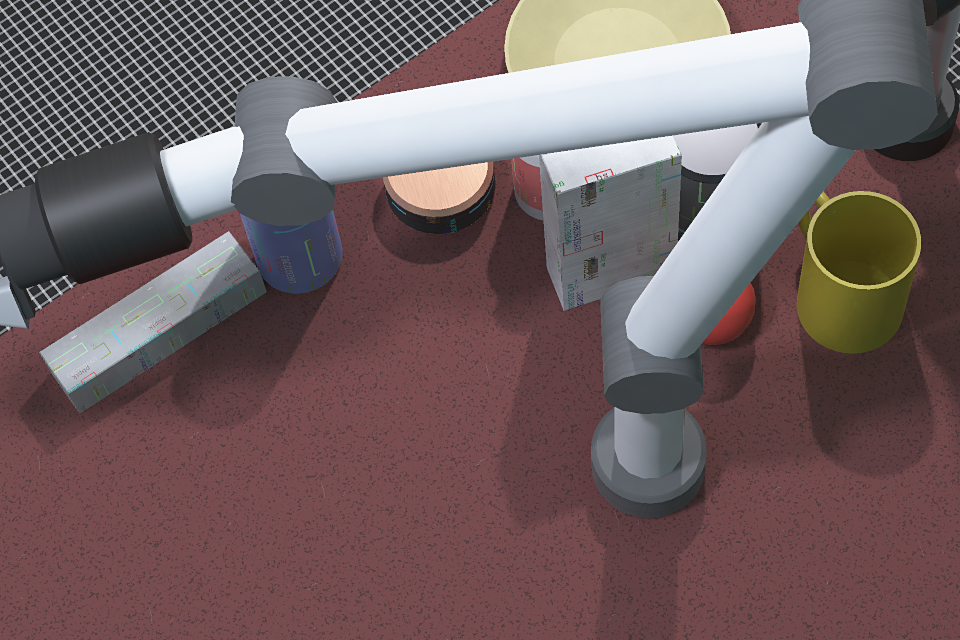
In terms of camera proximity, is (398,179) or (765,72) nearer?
(765,72)

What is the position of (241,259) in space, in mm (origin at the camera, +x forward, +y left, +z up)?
(1517, 178, 45)

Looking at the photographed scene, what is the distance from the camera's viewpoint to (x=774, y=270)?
1.525 meters

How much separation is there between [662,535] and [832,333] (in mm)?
194

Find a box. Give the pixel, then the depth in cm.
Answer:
[154,322], 149.7 cm

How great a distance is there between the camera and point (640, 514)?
1433mm

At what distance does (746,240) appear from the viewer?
1.119 metres

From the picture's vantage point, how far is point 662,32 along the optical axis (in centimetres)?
162.4

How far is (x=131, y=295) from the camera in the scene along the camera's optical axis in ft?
4.950

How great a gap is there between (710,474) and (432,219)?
28.5 centimetres

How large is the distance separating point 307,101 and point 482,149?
138 millimetres

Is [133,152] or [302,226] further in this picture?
[302,226]

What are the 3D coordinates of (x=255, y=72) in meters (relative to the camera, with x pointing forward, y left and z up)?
(2.609, 0.288, 0.318)

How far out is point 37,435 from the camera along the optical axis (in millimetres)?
1501

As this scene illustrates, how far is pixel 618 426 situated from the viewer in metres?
1.370

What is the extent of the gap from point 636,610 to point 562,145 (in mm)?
438

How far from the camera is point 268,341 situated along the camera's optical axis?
1.525 m

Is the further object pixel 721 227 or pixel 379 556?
pixel 379 556
